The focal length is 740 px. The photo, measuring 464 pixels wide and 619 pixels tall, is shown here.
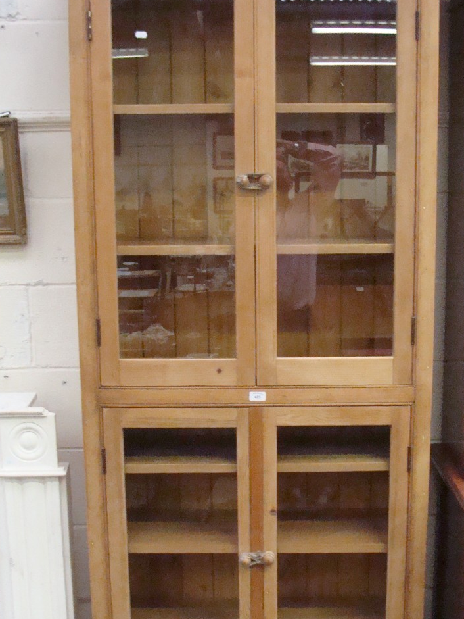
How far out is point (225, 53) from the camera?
1.60 meters

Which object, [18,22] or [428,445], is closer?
[428,445]

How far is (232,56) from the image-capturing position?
1.58 metres

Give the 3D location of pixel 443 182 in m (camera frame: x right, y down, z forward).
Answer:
(0.55, -0.33, 1.91)

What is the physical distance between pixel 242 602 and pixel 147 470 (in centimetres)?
38

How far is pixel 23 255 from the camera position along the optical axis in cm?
196

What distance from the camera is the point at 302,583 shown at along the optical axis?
1774mm

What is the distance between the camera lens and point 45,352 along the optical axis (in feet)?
6.53

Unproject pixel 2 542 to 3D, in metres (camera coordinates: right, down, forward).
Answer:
(-0.57, 0.58, 1.83)

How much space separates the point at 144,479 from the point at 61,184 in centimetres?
79

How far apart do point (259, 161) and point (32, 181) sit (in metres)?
0.68

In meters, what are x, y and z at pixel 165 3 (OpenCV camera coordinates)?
(-0.14, -0.65, 1.60)

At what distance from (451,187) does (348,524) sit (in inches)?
34.1

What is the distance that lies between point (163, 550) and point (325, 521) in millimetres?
392

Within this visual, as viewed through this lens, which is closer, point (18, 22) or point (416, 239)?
point (416, 239)

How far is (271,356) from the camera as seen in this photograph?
1611 millimetres

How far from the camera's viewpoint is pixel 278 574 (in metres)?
1.71

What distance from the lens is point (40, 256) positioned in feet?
6.43

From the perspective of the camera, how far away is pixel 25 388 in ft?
6.58

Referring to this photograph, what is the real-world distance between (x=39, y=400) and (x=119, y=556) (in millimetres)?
518
